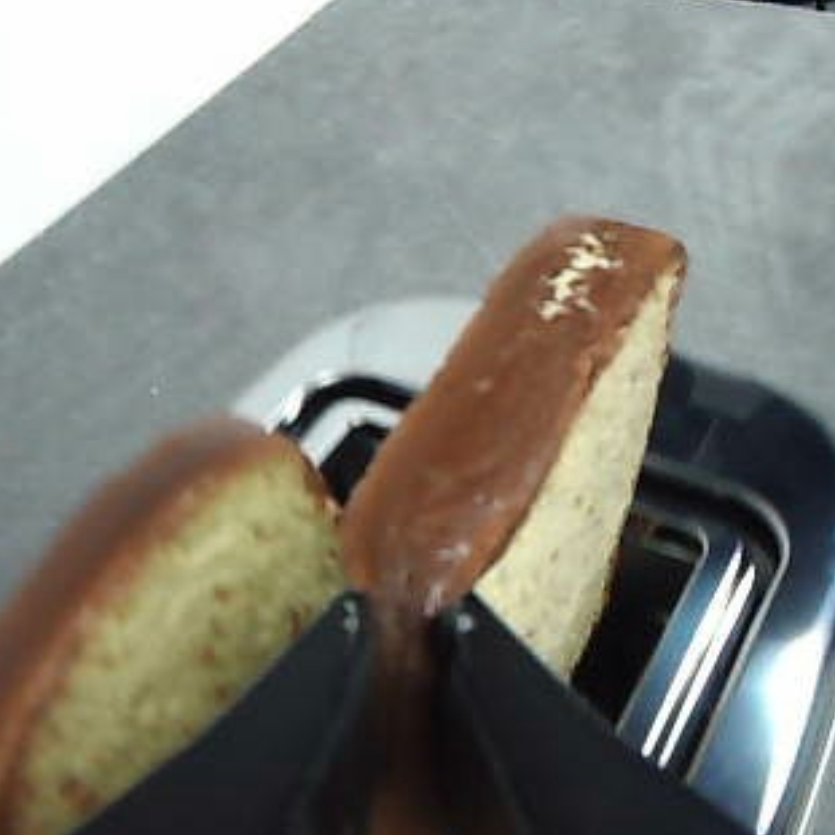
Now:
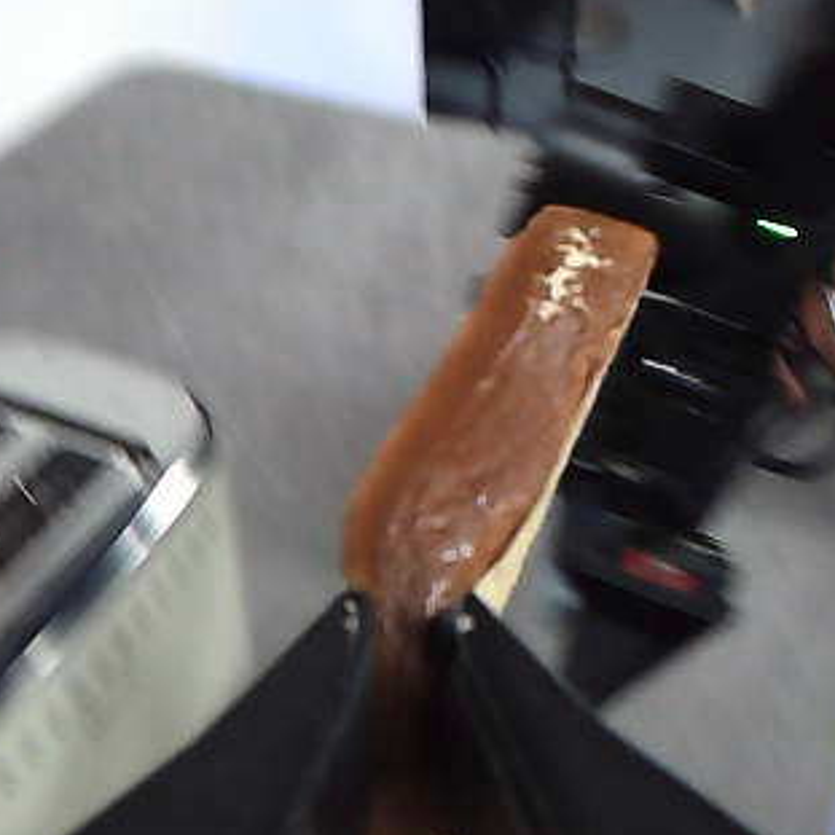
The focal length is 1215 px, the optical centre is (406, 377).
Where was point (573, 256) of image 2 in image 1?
moved
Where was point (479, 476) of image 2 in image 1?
moved
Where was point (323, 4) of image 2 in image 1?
out of view
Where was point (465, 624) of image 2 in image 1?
on the gripper
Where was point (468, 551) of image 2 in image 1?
moved
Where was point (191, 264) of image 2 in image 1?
[526, 201]
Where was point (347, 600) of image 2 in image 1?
on the gripper
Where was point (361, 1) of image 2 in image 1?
out of view
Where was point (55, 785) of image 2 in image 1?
out of view
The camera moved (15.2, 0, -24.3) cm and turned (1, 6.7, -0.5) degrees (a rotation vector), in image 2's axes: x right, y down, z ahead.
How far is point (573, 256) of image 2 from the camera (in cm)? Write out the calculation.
In image 1: it moved, so can't triangulate
Depth ≈ 15.0 cm
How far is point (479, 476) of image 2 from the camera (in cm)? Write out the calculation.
In image 1: it moved, so can't triangulate
Depth ≈ 12.9 cm
